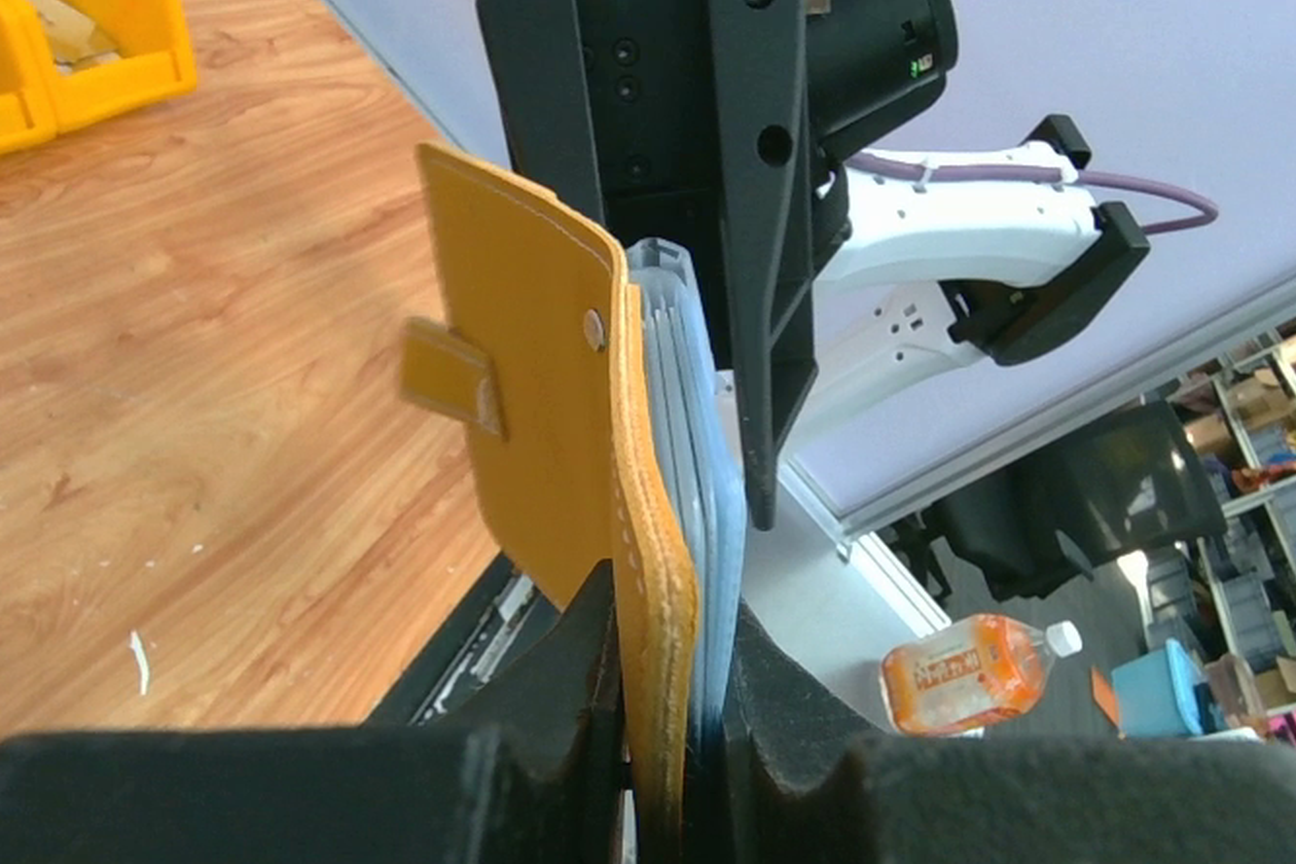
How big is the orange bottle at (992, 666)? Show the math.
Physical size: about 20.4 cm
Edge pixels: (885, 702), (1079, 638)
Size in the image = sqrt((1079 - 885)^2 + (702 - 638)^2) = 204 px
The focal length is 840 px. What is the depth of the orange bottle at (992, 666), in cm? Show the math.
Depth = focal length * physical size / size in the image = 840 * 20.4 / 204 = 84.0 cm
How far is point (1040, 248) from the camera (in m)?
0.43
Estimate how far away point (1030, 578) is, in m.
2.46
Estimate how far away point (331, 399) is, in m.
0.59
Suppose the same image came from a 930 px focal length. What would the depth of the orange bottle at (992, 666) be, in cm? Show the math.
Depth = focal length * physical size / size in the image = 930 * 20.4 / 204 = 93.0 cm
